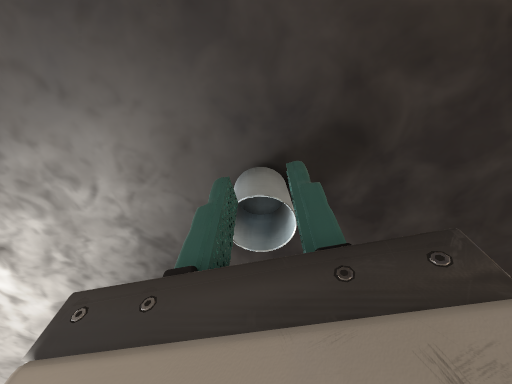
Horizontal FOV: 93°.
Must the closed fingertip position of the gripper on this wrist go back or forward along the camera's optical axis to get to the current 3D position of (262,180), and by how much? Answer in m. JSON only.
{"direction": "forward", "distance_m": 0.043}

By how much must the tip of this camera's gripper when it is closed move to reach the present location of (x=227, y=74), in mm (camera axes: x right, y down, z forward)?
(-25, -83, 31)

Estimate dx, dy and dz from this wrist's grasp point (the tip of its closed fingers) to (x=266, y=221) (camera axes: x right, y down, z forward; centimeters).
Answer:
(0.7, 3.3, 7.8)

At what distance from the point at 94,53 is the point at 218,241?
176 millimetres

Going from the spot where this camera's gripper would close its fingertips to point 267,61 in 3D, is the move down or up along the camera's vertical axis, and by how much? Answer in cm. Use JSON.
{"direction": "up", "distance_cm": 9.1}

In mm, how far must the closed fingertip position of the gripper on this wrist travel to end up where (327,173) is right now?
98

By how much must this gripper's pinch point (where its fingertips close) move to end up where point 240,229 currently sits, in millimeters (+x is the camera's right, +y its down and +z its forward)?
(-17, 38, 60)

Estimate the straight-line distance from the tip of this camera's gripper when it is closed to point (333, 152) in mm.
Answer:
95

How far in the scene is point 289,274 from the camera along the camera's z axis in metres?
0.060

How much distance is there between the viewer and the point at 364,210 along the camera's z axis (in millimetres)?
247

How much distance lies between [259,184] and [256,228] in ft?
0.172

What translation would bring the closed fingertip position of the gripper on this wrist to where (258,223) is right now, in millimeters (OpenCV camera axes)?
(-1, 35, 77)

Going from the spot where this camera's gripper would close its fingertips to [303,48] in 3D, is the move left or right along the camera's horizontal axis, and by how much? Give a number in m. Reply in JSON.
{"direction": "right", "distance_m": 0.031}

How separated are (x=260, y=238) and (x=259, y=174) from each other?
0.184 feet

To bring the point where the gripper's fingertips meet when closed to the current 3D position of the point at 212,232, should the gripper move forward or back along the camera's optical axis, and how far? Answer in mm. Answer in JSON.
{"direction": "back", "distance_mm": 47}

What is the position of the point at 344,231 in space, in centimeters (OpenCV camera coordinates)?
(9.5, 4.3, 26.1)

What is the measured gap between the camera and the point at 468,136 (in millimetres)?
207

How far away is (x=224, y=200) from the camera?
0.128m

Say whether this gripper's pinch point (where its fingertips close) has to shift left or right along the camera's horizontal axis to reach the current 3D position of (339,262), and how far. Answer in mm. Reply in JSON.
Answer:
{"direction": "right", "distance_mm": 17}

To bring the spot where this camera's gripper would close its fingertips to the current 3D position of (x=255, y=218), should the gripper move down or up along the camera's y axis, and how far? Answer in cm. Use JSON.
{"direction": "down", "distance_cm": 3.1}
